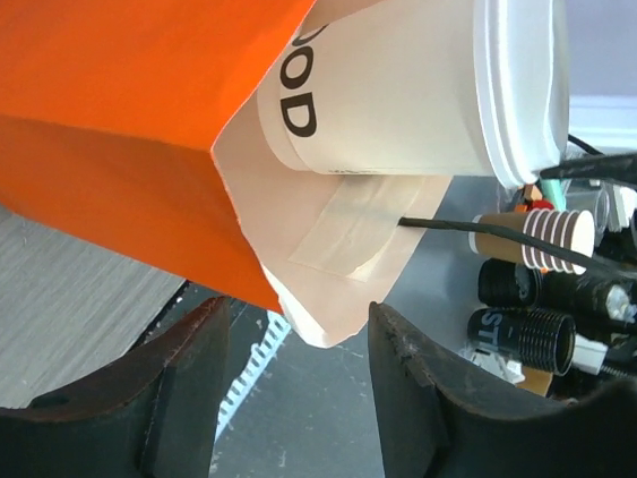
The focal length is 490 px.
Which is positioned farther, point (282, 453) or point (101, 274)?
point (282, 453)

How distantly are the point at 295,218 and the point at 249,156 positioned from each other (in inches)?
1.53

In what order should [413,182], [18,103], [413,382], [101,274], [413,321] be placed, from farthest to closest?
[413,321], [101,274], [413,182], [18,103], [413,382]

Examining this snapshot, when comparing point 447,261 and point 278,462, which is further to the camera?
point 447,261

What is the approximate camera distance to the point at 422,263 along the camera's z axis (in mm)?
698

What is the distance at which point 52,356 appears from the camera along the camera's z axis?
34.5 centimetres

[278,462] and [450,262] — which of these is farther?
[450,262]

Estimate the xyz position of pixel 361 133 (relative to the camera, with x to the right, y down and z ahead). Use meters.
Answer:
(0.017, -0.043, 0.201)

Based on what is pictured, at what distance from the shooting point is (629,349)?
348.8 centimetres

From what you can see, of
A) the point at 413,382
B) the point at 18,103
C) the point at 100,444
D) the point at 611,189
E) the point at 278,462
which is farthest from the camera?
the point at 611,189

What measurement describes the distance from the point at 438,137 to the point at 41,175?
0.165 meters

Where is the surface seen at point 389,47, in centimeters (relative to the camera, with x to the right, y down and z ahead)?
(2.6, -7.1, 18.1)

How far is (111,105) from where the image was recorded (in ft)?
0.475

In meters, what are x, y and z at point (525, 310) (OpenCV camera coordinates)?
(0.321, 0.112, 0.764)

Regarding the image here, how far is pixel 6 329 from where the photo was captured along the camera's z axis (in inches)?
12.69

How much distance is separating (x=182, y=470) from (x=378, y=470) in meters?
0.630

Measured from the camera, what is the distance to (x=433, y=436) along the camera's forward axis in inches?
2.84

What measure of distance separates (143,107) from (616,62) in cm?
72.6

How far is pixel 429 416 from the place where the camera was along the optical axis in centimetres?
7.5

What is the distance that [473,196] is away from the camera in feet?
2.604

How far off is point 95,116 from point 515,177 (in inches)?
5.70

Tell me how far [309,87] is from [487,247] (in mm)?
631

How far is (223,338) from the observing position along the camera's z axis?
0.454ft
